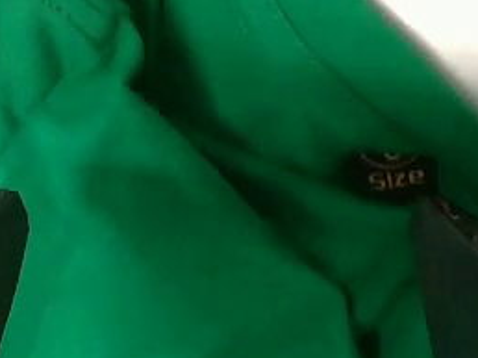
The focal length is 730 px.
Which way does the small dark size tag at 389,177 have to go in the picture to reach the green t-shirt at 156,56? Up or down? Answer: up
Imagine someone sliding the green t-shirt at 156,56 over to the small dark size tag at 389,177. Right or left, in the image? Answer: right
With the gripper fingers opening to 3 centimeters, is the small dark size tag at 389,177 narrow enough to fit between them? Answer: yes
